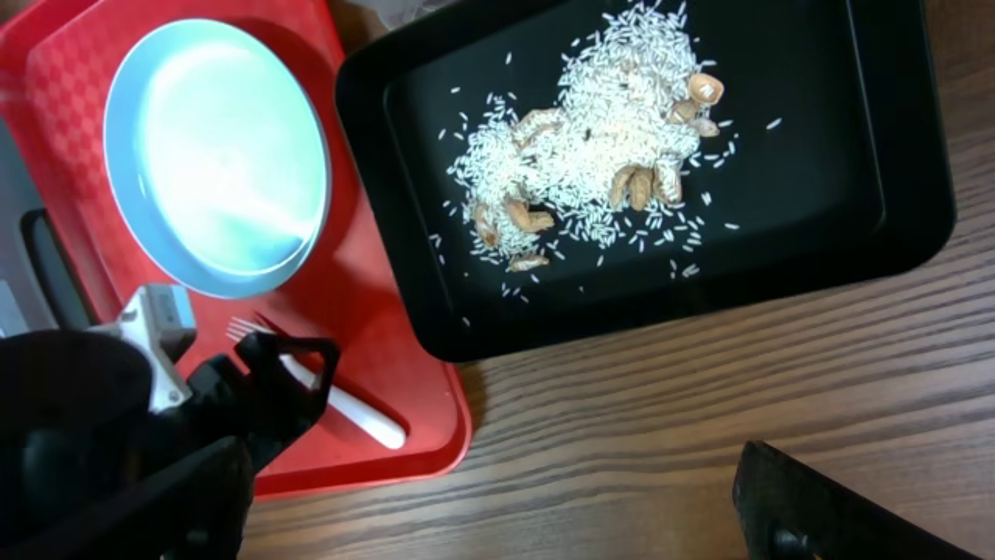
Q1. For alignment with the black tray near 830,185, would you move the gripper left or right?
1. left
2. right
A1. 2. right

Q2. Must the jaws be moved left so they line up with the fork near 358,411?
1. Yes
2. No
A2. 1. Yes

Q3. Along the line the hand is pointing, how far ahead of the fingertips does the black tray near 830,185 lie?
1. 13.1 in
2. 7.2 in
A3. 2. 7.2 in

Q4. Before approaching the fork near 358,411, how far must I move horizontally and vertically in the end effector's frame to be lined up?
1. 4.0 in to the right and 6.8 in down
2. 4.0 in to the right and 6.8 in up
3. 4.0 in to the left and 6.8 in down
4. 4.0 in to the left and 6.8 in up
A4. 3. 4.0 in to the left and 6.8 in down

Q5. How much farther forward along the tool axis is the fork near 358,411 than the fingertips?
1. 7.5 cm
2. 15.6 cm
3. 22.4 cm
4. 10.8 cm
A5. 3. 22.4 cm

